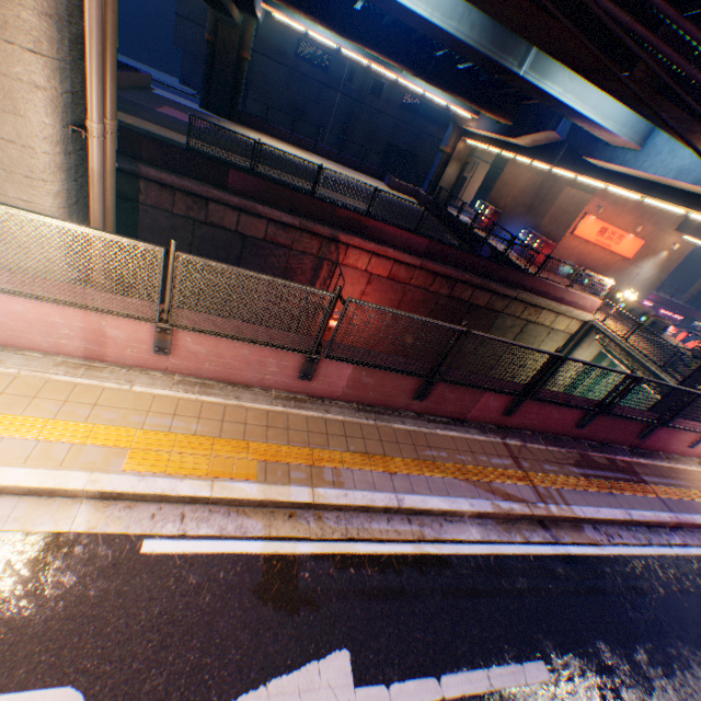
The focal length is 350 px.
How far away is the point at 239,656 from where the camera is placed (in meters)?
3.53

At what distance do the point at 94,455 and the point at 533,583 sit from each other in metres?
6.55

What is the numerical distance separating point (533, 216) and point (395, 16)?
2166 centimetres

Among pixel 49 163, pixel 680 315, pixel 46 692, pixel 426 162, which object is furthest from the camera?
pixel 426 162

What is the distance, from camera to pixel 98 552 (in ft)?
12.4

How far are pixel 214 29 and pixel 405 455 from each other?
35.1 metres

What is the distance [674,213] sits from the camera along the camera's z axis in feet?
88.3

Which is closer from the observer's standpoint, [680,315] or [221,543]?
[221,543]

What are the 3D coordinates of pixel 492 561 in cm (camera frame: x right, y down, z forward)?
(222, 330, 549)

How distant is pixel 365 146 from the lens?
43062mm

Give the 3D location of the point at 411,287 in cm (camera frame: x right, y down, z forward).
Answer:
(308, -320, 1778)

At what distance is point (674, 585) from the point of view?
6516 mm

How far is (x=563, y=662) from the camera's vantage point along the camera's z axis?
4664 mm

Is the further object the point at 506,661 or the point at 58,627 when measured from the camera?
the point at 506,661

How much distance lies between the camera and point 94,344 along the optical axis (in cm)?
526

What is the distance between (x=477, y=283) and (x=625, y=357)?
9.48 meters

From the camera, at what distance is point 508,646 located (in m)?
4.56

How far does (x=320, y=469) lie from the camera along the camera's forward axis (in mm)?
5414

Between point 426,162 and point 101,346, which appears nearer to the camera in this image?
point 101,346

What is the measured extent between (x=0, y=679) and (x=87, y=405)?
2.85 meters

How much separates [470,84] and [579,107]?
11.2m

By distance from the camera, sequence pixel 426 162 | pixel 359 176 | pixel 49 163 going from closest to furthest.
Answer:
pixel 49 163
pixel 359 176
pixel 426 162

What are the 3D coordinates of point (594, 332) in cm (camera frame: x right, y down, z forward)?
(1446, -107, 2080)
